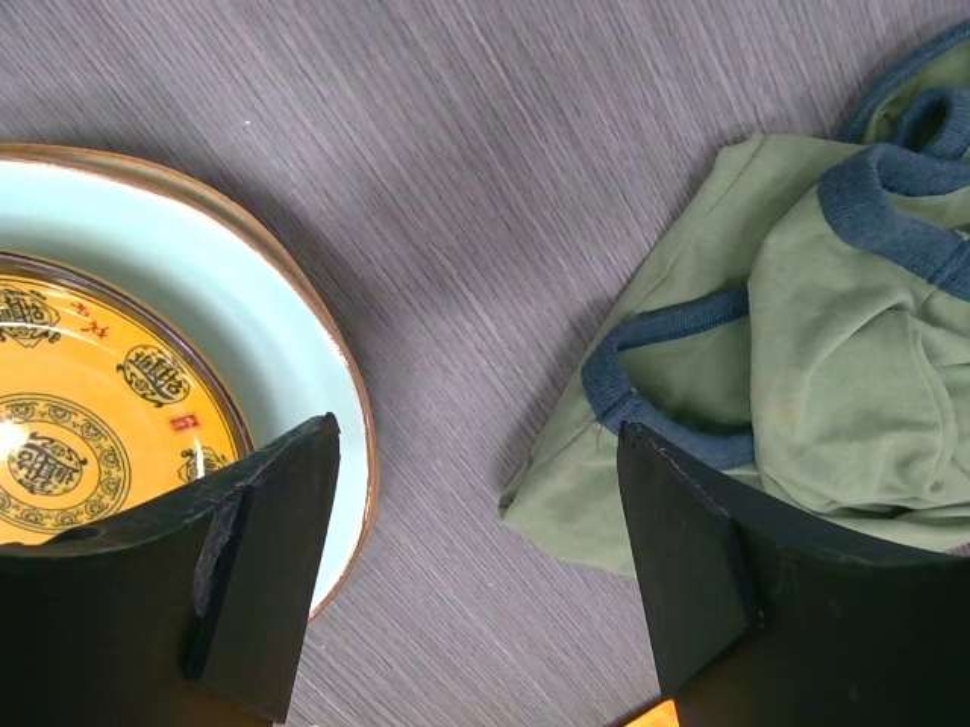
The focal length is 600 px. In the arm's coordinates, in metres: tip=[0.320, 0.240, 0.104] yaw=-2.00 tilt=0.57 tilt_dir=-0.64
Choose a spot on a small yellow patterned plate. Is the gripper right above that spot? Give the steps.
Small yellow patterned plate: at (115, 415)
Going straight down, the gripper lands at: (450, 339)
Gap right in the image ≈ -0.116 m
Gap up in the image ≈ -0.017 m
Image right, in the arm's axes = (cos(yaw), sin(yaw)) = (cos(-2.00), sin(-2.00)) = (-0.416, -0.909)
Image up, in the arm's axes = (-sin(yaw), cos(yaw)) = (0.909, -0.416)
Move = gap right * image right + gap up * image up = -0.116 * (-0.416, -0.909) + (-0.017) * (0.909, -0.416) = (0.033, 0.113) m
New position = tip + move = (0.320, 0.240) + (0.033, 0.113) = (0.353, 0.353) m
Distance to move = sqrt(0.033^2 + 0.113^2) = 0.118 m
Lined up (within 0.02 m)? 0.118 >= 0.02, so no
